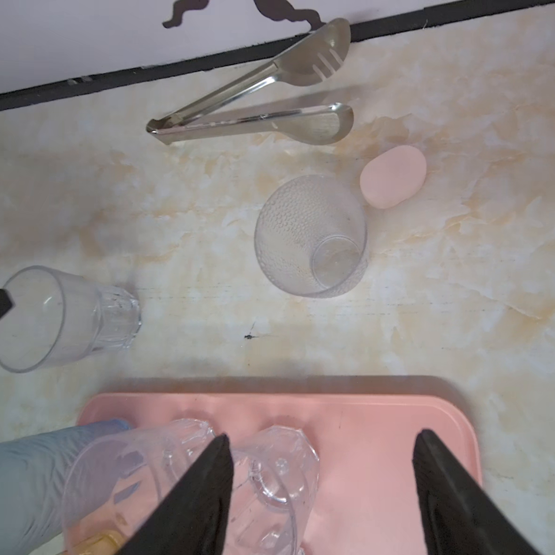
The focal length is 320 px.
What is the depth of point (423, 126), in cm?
30.2
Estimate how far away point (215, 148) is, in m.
0.36
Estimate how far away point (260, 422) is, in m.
0.29
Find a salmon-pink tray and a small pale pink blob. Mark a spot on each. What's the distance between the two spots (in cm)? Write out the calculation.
Salmon-pink tray: pixel (361, 430), depth ~ 26.6 cm
Small pale pink blob: pixel (393, 175), depth ~ 27.4 cm
Gap in the image plane ~ 20.5 cm
Depth gap = 27.4 - 26.6 = 0.8 cm
Distance = sqrt(gap in the image plane**2 + depth gap**2) = sqrt(20.5**2 + 0.8**2) = 20.5 cm
